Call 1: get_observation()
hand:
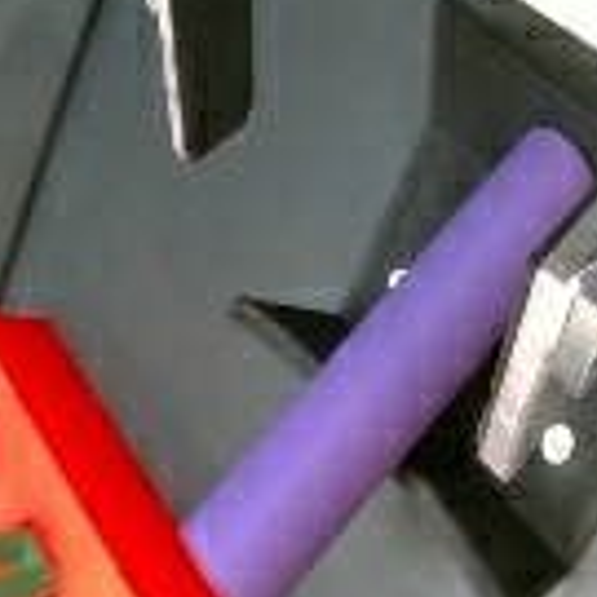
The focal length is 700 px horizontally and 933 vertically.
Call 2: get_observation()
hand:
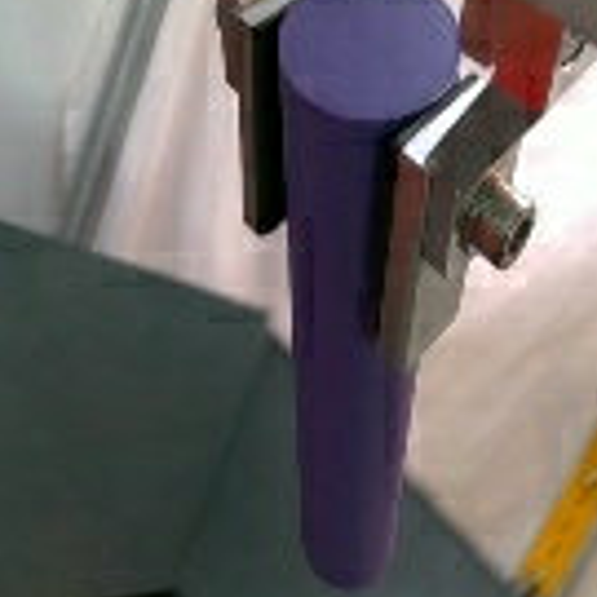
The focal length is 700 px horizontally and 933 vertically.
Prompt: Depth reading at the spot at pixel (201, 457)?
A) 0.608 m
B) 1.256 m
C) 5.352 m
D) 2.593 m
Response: A)

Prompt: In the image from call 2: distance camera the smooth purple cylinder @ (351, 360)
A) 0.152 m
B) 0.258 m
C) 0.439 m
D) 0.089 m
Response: A)

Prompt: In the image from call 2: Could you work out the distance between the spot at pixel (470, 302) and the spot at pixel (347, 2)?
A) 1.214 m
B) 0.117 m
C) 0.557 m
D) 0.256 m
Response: C)

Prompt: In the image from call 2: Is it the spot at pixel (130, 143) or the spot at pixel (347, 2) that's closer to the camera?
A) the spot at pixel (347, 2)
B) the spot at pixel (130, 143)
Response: A)

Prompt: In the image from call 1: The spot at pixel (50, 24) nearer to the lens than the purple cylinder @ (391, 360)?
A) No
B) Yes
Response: A)

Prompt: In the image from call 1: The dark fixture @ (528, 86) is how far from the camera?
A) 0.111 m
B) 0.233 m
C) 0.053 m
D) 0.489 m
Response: B)

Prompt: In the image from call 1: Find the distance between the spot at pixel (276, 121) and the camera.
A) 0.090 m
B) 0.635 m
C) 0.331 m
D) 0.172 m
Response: C)

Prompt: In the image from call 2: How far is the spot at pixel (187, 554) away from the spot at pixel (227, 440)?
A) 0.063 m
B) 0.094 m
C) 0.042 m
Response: B)

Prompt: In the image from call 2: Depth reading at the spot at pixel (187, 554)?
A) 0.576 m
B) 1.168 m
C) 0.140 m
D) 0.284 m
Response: A)

